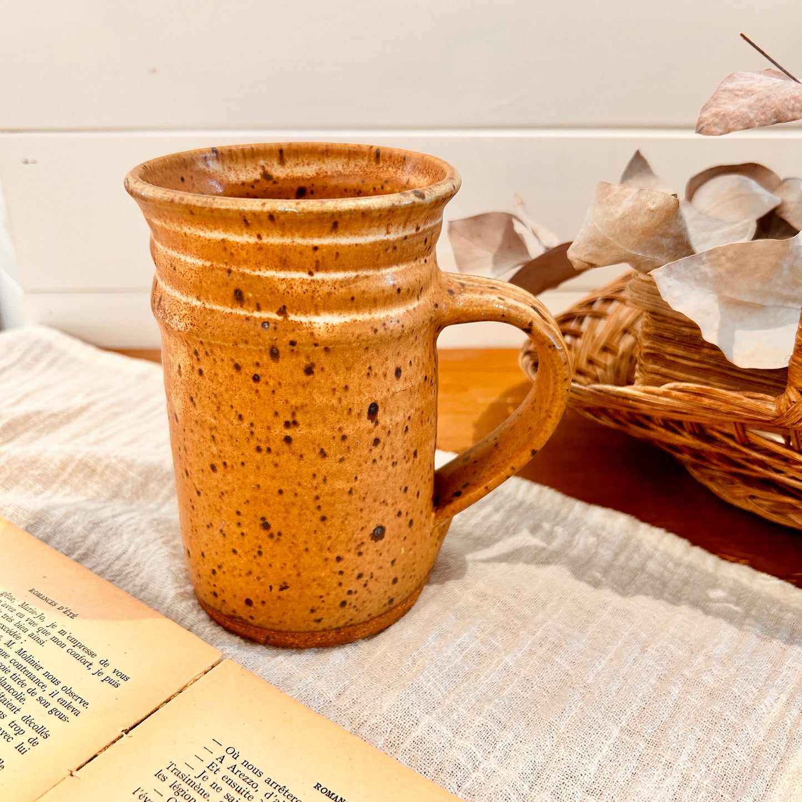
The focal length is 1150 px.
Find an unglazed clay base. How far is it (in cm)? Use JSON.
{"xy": [313, 637], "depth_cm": 35.5}
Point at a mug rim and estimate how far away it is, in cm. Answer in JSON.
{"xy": [290, 203], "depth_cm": 29.5}
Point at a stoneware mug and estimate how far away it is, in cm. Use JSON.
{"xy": [317, 379], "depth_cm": 31.7}
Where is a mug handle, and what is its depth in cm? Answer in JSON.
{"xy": [533, 407], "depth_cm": 36.1}
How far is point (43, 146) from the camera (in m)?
0.542
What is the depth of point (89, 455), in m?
0.452
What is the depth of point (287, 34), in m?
0.513
